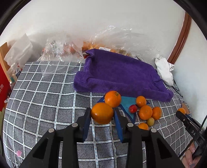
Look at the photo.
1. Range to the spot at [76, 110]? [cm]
Around 17 cm
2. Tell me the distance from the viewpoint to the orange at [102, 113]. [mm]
Around 104 mm
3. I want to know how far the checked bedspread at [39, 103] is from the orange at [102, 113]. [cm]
Around 17 cm
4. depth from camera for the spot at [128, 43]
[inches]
Around 15 in
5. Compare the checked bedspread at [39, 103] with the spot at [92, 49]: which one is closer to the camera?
The checked bedspread at [39, 103]
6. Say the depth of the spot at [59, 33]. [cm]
Around 33 cm
